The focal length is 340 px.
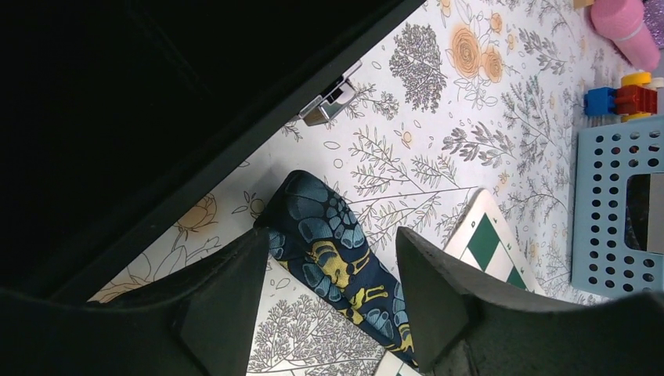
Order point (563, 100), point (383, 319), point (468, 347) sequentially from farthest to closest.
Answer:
point (563, 100) → point (383, 319) → point (468, 347)

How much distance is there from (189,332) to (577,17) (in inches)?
20.31

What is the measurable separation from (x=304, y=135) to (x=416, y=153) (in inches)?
3.57

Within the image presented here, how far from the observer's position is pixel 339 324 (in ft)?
0.663

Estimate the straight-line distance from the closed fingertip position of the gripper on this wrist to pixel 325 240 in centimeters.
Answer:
1.1

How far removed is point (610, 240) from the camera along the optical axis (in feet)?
1.214

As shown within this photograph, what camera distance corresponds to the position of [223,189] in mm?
160

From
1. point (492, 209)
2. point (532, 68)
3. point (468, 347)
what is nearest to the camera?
point (468, 347)

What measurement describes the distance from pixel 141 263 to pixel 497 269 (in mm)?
283

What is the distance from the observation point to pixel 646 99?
408mm

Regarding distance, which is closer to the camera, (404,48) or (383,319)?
(383,319)

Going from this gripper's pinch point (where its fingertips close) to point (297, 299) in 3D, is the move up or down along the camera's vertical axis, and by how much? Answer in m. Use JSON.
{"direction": "down", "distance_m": 0.041}

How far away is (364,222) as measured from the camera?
0.694 ft

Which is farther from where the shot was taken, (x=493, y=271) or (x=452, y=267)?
(x=493, y=271)

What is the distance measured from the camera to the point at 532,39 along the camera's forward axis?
0.333 meters

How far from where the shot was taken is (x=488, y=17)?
0.288 m

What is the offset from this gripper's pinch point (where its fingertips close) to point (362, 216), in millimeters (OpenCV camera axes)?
(20, -3, 62)

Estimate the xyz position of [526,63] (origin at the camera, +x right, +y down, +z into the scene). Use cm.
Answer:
(18.9, -12.5, 32.7)

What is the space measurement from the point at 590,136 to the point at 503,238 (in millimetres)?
199

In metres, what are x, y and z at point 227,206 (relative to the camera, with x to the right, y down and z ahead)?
(-0.051, 0.007, 0.162)

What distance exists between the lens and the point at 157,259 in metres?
0.145

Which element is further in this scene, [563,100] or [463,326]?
[563,100]

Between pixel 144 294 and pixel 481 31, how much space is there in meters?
0.310

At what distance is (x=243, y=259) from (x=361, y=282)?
0.287ft

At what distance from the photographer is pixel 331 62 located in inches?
4.13

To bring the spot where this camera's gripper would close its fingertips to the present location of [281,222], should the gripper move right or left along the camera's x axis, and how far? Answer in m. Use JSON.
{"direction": "left", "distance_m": 0.021}

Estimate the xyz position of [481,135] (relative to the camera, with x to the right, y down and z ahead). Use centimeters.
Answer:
(12.5, -4.8, 28.5)
